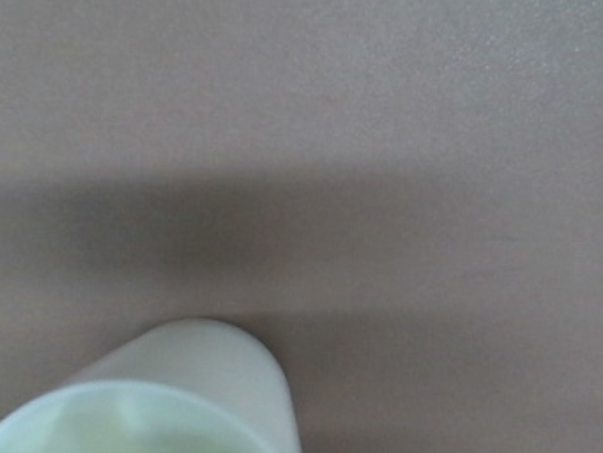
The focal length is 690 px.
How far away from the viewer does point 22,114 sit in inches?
8.03

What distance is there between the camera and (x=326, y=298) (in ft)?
0.677

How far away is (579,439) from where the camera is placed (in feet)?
0.681

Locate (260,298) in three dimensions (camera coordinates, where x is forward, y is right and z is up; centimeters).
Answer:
(20.8, -1.2, -2.2)

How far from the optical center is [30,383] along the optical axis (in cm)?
21.6

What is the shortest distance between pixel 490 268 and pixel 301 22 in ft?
0.292

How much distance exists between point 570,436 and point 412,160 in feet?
0.331

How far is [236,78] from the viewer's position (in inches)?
7.84

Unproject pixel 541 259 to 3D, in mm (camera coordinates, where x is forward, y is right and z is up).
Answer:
(201, 72, -10)

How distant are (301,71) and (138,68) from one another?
1.81 inches

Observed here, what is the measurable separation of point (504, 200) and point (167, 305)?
0.106 metres

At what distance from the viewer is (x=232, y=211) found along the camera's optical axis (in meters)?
0.205

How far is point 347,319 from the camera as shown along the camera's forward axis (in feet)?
0.678

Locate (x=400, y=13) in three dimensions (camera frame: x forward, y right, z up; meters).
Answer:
(0.194, 0.028, 0.058)

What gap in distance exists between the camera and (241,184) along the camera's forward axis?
0.667 feet

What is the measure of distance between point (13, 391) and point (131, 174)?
0.263 feet

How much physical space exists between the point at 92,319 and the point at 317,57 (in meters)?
0.103

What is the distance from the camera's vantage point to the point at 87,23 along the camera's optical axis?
19.9 centimetres
